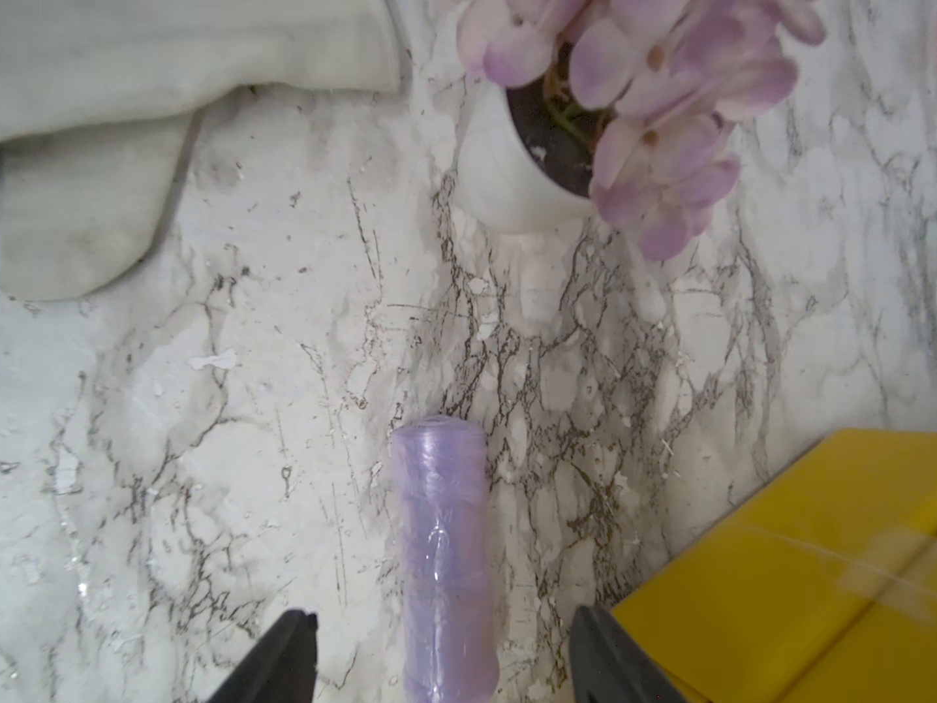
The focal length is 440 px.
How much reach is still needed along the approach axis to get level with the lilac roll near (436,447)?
2.7 inches
